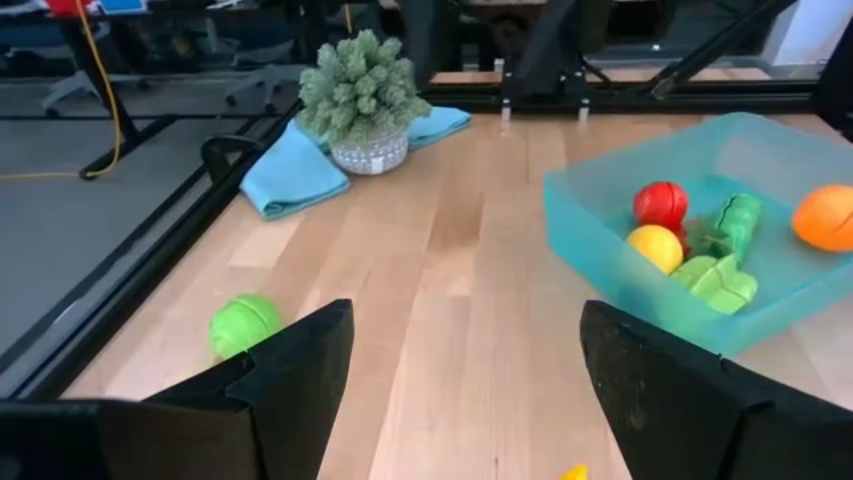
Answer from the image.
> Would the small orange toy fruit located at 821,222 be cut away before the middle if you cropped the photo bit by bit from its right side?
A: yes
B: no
A
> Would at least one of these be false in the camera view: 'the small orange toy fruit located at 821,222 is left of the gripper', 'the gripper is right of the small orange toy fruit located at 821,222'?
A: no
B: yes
B
